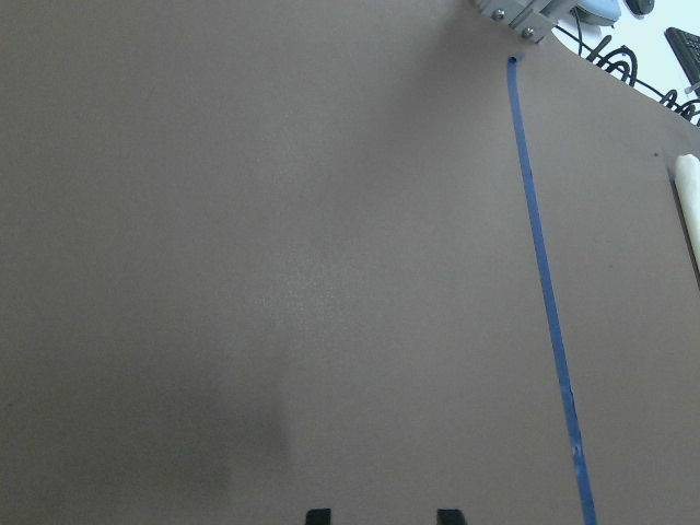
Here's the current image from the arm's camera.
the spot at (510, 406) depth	10.5 inches
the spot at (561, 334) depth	12.1 inches
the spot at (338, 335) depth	9.0 inches
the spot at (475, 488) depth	9.3 inches
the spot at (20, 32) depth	8.0 inches
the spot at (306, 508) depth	7.7 inches
